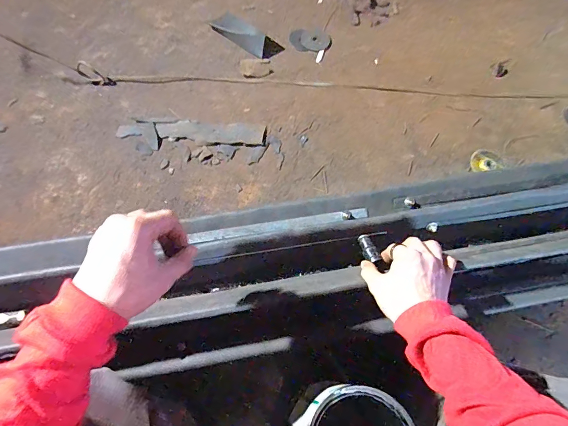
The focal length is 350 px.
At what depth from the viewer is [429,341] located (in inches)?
13.58

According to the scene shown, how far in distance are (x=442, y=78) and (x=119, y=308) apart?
1113 mm

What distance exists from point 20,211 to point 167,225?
70.8 centimetres

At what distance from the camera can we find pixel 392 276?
1.355 feet

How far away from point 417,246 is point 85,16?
47.05 inches

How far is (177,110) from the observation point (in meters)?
0.939

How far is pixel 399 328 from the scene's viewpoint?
373 mm

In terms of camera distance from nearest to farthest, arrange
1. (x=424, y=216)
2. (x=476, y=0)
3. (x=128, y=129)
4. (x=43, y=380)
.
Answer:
1. (x=43, y=380)
2. (x=424, y=216)
3. (x=128, y=129)
4. (x=476, y=0)

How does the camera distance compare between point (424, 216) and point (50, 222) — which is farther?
point (50, 222)

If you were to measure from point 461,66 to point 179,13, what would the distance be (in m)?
0.873

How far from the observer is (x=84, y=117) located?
36.32 inches

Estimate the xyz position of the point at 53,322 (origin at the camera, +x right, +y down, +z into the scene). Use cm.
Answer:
(-17.0, 8.1, 24.5)

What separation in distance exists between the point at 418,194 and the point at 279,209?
22.8cm

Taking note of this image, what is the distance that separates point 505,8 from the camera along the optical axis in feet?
4.274

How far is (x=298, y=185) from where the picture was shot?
0.879 meters

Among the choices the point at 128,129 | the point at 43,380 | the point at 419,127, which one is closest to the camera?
the point at 43,380

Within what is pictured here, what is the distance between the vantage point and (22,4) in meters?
1.076

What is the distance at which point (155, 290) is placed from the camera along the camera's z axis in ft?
0.968

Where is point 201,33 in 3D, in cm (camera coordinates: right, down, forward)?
(-24.8, -53.4, 106.3)

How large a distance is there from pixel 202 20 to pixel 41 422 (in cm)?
112.7

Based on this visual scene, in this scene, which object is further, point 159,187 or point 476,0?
point 476,0

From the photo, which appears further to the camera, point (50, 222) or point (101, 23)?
point (101, 23)

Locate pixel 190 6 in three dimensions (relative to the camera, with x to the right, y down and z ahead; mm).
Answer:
(-292, -641, 1112)
